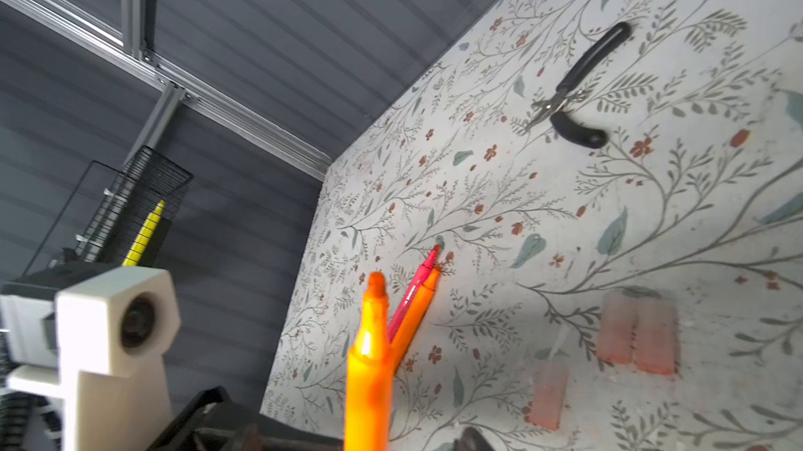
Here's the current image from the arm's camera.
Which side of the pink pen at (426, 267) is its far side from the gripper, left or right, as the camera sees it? right
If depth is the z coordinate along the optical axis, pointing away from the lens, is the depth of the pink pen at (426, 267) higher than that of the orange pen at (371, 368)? yes
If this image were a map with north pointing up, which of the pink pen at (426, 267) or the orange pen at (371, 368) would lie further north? the pink pen
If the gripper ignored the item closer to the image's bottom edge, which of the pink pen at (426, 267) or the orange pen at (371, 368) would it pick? the pink pen
